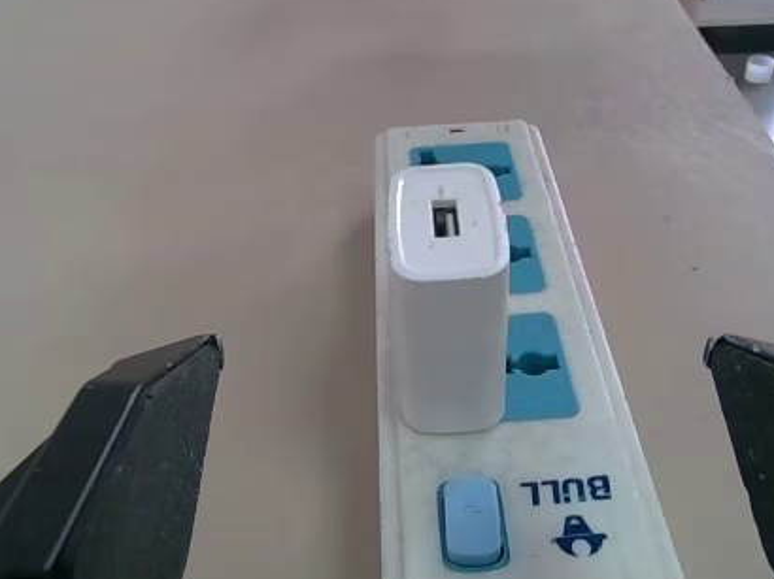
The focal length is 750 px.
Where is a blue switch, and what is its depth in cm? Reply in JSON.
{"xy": [469, 502], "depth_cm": 15.0}
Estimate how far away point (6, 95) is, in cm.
36.4
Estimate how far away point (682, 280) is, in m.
0.246
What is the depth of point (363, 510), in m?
0.191
